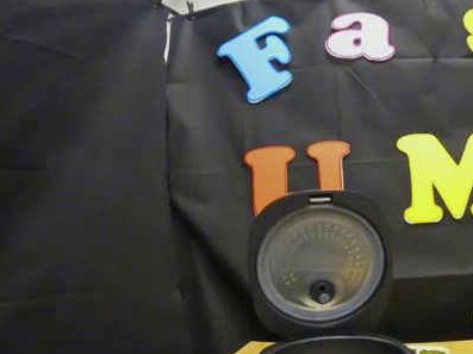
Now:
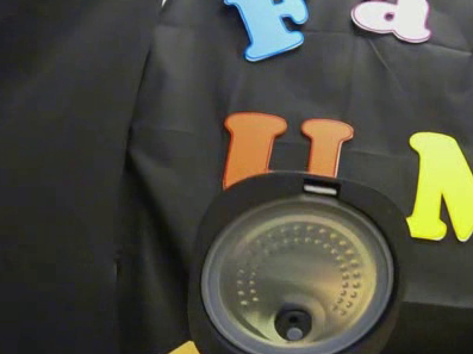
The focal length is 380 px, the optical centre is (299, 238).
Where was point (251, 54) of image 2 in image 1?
[252, 97]
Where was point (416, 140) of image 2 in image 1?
[402, 142]
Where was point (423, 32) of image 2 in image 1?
[388, 50]
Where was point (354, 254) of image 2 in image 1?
[353, 240]
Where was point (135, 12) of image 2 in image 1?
[146, 77]
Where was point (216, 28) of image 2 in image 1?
[216, 78]
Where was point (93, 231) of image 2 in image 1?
[156, 264]
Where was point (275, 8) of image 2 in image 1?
[262, 53]
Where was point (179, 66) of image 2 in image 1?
[193, 117]
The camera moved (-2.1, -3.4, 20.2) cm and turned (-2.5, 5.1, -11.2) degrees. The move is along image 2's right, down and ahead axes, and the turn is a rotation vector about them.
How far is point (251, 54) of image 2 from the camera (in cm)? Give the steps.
Same point in image 1: (252, 97)
Lens distortion: too large to triangulate
Depth ≈ 95.2 cm
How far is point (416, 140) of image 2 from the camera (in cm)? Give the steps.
Same point in image 1: (402, 142)
Lens distortion: too large to triangulate
Depth ≈ 90.8 cm
